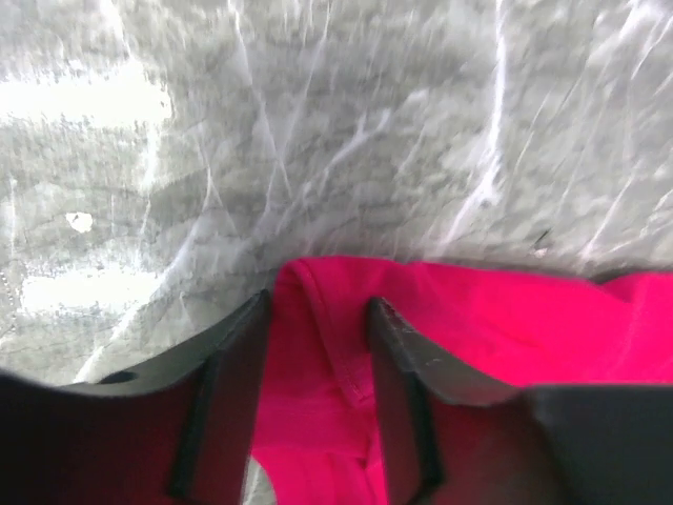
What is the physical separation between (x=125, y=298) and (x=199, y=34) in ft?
0.291

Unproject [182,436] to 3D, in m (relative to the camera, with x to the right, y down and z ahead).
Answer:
(-0.024, 0.029, 0.065)

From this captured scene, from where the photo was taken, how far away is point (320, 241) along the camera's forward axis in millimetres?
152

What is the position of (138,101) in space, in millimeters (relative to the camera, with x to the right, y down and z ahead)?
(-59, -46, 123)

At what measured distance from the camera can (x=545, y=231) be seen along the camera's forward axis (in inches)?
6.96

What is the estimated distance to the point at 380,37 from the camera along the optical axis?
13.5 cm

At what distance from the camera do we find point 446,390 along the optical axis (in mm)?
68

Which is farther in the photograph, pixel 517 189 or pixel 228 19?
pixel 517 189

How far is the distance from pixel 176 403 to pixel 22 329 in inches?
4.21

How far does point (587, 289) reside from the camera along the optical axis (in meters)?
0.174

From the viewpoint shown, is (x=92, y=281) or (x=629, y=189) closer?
(x=92, y=281)

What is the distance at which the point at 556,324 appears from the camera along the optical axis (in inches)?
6.84

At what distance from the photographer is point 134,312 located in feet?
0.468

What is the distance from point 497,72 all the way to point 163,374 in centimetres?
14.7

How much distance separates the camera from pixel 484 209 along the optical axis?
6.51 inches

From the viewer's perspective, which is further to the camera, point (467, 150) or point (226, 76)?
point (467, 150)

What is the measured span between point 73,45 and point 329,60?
7.5cm
